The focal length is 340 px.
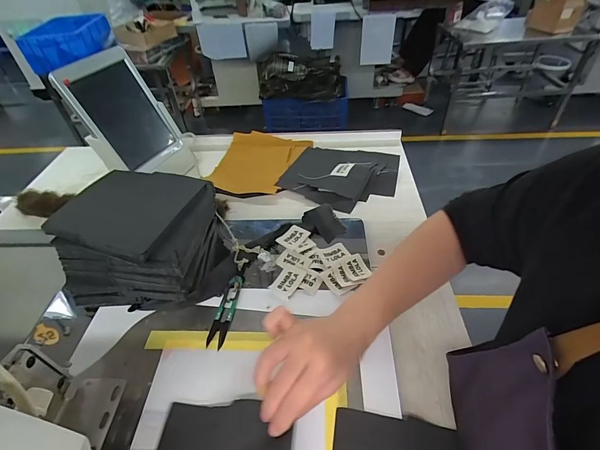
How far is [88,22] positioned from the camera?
5.958 feet

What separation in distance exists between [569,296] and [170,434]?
1.238 feet

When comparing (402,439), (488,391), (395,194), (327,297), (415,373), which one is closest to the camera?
(488,391)

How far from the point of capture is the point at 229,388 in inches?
14.91

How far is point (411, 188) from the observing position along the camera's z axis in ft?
2.143

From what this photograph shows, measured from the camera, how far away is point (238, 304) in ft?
1.497

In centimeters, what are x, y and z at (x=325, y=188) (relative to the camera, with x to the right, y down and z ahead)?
(4.9, -6.9, 64.2)

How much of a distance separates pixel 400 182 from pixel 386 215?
96 millimetres

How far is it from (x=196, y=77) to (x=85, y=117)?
7.668ft

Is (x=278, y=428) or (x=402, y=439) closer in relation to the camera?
(x=278, y=428)

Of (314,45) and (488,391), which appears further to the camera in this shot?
(314,45)

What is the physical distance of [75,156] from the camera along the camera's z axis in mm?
757

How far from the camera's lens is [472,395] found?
0.963ft

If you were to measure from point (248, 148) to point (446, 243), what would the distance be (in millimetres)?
495

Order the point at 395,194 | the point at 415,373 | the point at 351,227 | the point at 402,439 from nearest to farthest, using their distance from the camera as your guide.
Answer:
the point at 402,439, the point at 415,373, the point at 351,227, the point at 395,194

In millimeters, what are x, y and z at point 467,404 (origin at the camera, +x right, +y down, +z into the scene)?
(150, 161, 303)

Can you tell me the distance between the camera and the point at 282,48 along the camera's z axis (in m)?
2.275

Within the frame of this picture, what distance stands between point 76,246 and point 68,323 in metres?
0.117

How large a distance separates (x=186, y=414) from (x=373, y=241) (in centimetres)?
36.3

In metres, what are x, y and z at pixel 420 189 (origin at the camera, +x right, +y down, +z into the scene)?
(0.733, -0.215, 2.063)

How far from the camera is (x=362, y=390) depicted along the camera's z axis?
0.375m

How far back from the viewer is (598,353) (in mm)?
196

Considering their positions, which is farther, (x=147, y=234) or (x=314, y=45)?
(x=314, y=45)
